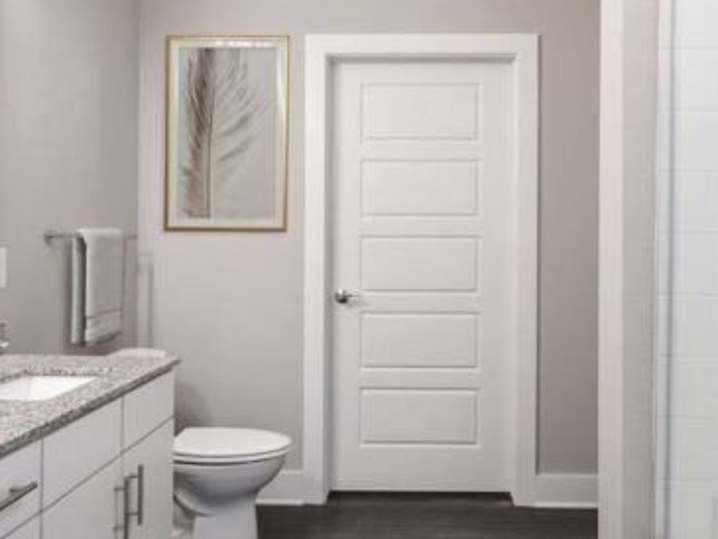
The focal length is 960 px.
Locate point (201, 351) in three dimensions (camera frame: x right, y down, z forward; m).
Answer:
(-0.64, 0.34, 3.95)

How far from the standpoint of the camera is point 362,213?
4.00m

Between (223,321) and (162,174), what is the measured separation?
0.65m

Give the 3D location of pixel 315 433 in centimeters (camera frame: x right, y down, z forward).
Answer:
(-17, 67, 388)

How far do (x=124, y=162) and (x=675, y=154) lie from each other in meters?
2.34

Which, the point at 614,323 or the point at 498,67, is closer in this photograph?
the point at 614,323

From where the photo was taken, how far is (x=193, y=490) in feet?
10.0

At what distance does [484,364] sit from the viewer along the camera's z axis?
3.96 meters

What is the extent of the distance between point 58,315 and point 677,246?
1.98 metres

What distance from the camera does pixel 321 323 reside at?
388 centimetres

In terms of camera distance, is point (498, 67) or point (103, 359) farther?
point (498, 67)

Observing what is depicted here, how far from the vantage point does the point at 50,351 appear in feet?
10.1

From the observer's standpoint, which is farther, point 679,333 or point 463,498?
point 463,498

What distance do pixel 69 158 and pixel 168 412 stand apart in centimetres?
110

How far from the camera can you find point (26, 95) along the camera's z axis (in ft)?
9.36

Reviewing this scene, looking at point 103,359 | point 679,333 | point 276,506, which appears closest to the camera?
point 679,333

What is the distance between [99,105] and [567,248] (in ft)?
6.11

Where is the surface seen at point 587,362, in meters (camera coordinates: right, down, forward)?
(0.92, 0.38, 3.83)

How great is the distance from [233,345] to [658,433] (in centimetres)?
216

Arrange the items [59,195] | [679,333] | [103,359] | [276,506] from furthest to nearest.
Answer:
[276,506] > [59,195] > [103,359] > [679,333]

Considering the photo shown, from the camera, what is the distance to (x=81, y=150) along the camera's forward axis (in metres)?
3.31

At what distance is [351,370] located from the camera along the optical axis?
13.2 feet

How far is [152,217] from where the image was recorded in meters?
3.95
